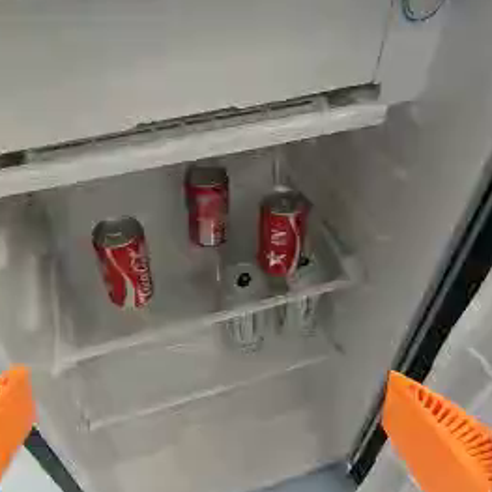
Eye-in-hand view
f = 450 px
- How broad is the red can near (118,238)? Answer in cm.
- 5.2 centimetres
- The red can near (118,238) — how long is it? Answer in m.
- 0.108 metres
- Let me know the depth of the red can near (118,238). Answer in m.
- 0.489 metres
